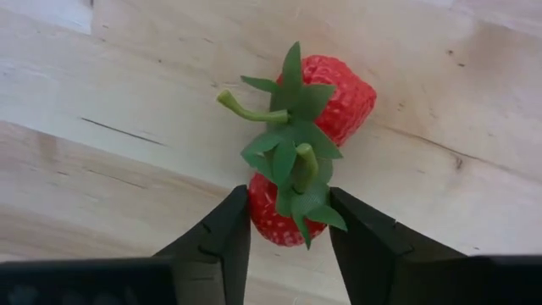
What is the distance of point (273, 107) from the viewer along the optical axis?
0.092 m

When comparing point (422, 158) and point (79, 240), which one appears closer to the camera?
point (422, 158)

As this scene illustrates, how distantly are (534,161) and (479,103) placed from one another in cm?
3.4

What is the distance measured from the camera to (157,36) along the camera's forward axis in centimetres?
10.3

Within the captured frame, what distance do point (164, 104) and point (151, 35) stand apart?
2.6 centimetres

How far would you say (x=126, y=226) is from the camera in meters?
0.135

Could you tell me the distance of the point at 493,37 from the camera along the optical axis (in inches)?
3.69

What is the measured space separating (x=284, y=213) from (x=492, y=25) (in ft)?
0.310

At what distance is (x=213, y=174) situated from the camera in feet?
0.398

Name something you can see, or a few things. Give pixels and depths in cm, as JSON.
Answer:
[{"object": "strawberry", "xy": [279, 211], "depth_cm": 8.8}]

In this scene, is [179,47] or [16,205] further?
[16,205]

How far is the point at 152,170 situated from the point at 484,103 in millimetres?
137

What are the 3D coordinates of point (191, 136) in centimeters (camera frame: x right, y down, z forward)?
(-3.3, -0.6, 11.6)

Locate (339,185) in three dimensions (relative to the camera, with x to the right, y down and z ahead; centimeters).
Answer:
(3.0, 1.5, 11.7)

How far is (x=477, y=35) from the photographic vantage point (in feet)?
0.308

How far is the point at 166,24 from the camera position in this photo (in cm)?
10.2

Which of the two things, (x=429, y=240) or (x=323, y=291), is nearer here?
(x=429, y=240)

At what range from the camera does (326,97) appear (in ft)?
0.254
